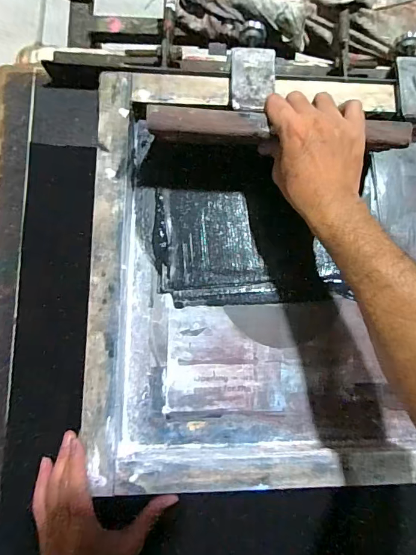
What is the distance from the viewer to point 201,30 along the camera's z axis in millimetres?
523

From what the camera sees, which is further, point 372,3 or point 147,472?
point 372,3

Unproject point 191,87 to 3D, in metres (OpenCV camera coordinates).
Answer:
(-0.017, -0.229, 0.466)

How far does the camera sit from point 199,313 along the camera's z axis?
47.9cm

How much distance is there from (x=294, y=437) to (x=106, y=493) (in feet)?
0.693

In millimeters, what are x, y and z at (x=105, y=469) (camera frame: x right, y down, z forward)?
(-103, 198, 435)

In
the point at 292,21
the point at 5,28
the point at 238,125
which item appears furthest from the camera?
the point at 5,28

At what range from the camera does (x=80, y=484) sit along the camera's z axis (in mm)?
424

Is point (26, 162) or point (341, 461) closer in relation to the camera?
point (341, 461)

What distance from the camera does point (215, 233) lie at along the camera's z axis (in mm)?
485

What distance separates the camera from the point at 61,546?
1.384ft

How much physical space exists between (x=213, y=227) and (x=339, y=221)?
0.185 metres

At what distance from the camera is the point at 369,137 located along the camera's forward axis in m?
0.376

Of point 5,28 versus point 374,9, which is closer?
point 374,9

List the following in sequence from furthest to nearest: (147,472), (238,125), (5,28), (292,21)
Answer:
(5,28) > (292,21) > (147,472) > (238,125)

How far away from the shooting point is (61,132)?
1.673 ft

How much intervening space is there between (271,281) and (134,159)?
0.226 metres

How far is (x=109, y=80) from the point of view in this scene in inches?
18.45

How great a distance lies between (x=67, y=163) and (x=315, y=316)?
36.5cm

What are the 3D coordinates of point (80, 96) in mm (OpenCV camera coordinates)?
(-159, -233, 513)

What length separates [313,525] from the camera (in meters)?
0.518

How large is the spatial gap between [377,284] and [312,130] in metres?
0.153

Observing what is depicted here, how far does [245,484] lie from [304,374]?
0.136 meters
